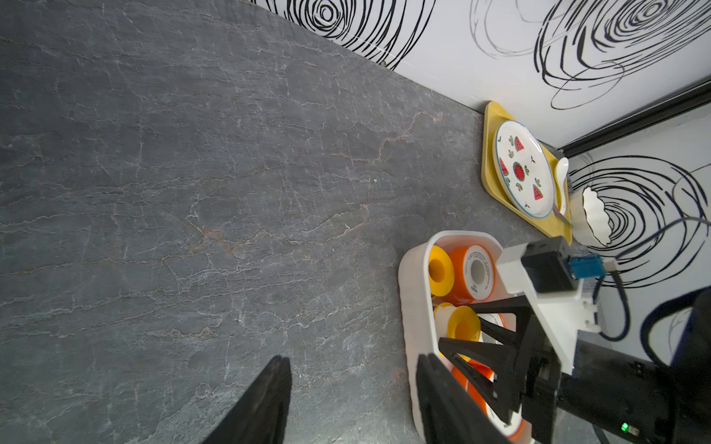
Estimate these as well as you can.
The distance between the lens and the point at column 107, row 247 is 200 millimetres.
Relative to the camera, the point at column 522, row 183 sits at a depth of 525 millimetres.
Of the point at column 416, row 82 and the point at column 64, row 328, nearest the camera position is the point at column 64, row 328.
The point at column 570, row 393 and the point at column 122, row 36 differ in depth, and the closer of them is the point at column 570, row 393.
